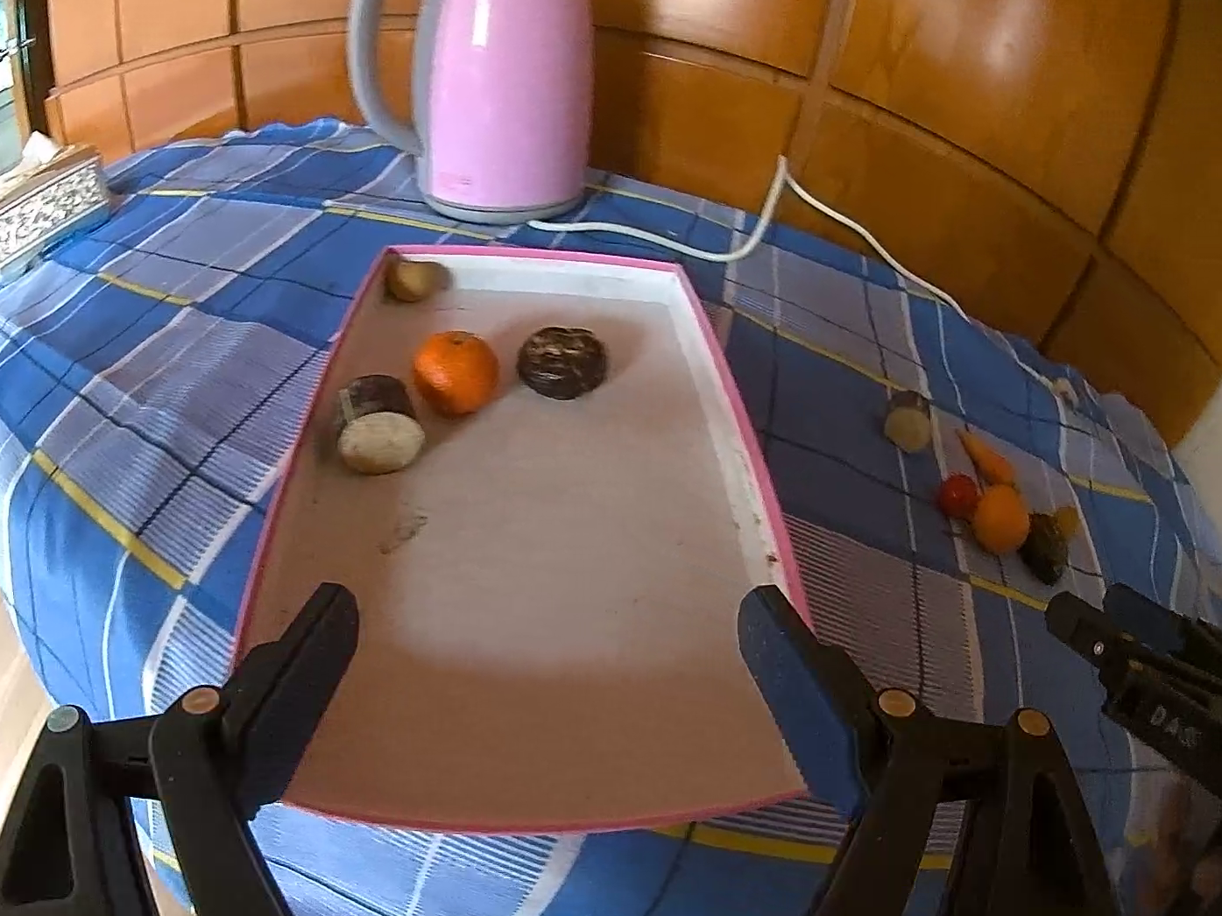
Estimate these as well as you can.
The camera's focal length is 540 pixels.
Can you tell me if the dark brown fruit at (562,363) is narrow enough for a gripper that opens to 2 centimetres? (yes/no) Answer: No
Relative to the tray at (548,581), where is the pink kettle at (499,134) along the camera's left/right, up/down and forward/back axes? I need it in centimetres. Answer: 3.5 centimetres left, 27.6 centimetres up and 15.2 centimetres forward
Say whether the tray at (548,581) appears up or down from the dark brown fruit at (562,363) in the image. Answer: Down
